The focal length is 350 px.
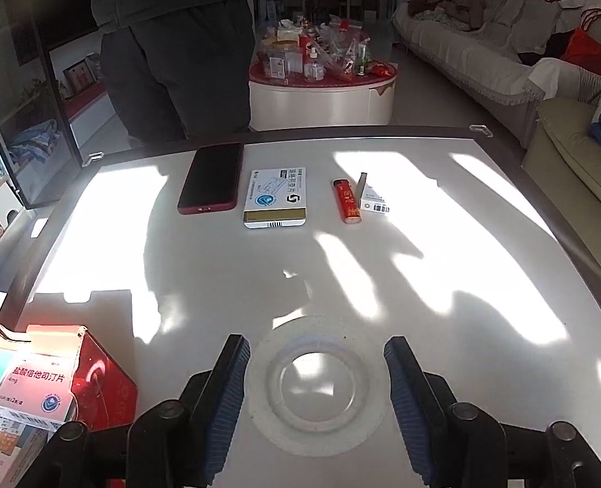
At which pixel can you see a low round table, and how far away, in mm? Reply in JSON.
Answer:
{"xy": [321, 91], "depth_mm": 1310}

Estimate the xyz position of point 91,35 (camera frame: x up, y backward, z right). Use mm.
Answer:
(1619, -1959, -1645)

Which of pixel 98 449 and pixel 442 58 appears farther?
pixel 442 58

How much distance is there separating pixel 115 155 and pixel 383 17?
581.2 centimetres

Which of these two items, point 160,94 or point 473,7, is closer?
point 160,94

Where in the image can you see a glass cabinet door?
[0,91]

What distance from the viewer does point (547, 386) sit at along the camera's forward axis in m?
0.218

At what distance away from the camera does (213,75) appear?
63.8 centimetres

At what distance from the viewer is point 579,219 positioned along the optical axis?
82.1 centimetres

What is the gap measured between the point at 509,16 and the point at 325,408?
121.04 inches

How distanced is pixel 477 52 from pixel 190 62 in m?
1.908

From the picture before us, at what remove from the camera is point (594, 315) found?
0.853 feet

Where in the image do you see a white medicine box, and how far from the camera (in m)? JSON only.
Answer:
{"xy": [276, 198], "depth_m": 0.391}

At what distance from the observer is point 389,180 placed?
0.436 meters

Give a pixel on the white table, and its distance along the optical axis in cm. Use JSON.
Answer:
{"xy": [462, 293], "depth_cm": 29.8}

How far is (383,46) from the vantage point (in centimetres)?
329.8

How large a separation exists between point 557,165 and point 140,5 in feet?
4.106

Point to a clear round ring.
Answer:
(265, 409)

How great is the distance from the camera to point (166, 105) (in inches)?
27.14

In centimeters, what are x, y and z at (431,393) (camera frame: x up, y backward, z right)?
(-3.8, -7.9, 3.3)

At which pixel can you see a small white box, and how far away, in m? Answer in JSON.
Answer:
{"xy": [373, 199], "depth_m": 0.384}

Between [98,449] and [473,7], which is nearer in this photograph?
[98,449]

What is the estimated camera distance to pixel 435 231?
0.361 metres
